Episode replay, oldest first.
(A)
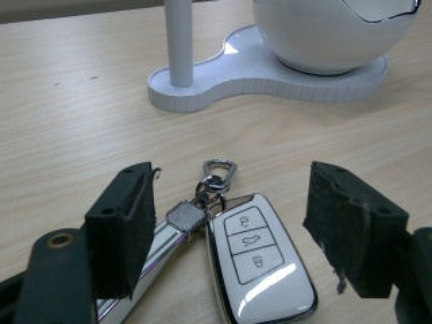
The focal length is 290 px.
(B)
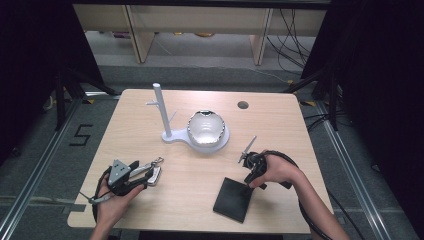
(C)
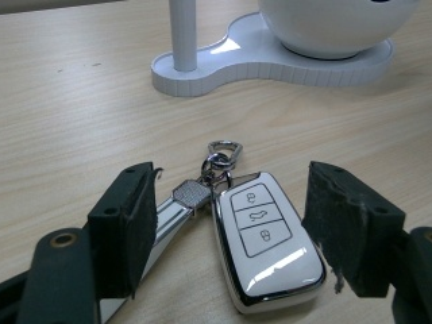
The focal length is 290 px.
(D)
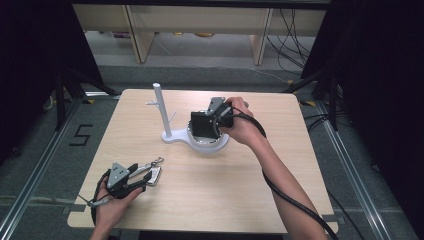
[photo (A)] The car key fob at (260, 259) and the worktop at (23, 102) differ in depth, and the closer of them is the car key fob.
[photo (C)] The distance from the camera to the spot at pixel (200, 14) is 38.7 cm.
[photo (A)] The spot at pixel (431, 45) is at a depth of 38.7 cm.
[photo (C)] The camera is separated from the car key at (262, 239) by 12.8 cm.
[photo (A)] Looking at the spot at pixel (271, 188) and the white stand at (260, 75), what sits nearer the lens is the spot at pixel (271, 188).
